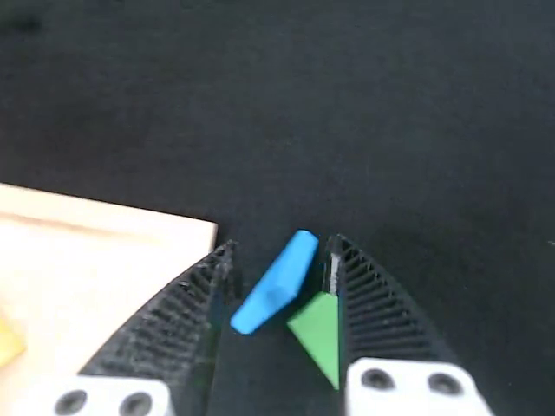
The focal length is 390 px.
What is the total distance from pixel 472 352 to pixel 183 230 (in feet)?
0.416

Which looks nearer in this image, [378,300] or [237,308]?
[378,300]

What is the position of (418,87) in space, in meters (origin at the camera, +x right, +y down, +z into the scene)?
(0.063, -0.050, 0.172)

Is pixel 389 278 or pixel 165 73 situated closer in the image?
pixel 389 278

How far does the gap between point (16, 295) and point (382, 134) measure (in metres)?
0.164

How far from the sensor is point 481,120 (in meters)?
0.171

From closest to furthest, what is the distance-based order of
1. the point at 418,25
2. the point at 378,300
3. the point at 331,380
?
the point at 378,300 < the point at 331,380 < the point at 418,25

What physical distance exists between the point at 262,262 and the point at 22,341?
10.0cm

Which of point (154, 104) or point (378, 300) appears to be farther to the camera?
point (154, 104)

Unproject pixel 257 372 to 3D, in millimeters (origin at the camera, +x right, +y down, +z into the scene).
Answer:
(-6, 68, 157)

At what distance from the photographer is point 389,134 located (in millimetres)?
169

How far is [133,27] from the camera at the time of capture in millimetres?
175

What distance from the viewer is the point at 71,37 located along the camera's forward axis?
0.174m

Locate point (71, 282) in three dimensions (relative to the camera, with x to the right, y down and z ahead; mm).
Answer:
(-81, 32, 159)

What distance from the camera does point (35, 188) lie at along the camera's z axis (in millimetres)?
165

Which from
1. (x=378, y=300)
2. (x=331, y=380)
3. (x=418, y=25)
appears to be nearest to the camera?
(x=378, y=300)

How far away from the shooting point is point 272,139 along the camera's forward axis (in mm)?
168

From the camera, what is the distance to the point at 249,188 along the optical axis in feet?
0.544

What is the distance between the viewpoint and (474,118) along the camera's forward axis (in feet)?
0.560

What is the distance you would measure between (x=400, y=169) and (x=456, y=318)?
0.065m

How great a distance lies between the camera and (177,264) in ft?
0.526

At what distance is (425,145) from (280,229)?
0.235 ft

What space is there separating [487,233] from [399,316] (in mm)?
91
